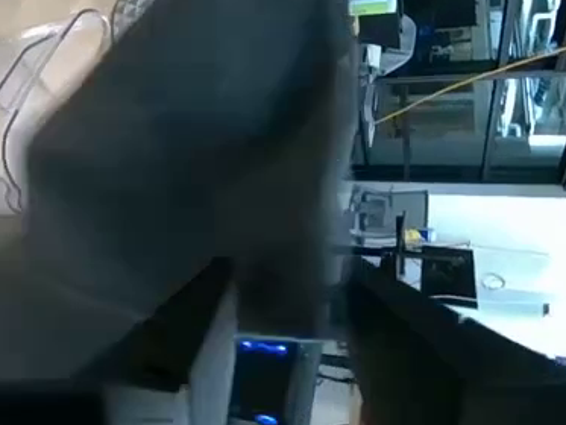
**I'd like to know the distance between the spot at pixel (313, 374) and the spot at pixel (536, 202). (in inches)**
122.3in.

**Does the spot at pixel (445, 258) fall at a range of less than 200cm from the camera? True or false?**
False.

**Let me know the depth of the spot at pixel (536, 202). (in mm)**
4980mm.

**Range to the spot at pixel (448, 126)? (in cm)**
477.0cm.

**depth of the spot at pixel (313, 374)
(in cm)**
320.2cm.

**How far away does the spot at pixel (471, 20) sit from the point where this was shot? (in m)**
4.028m.

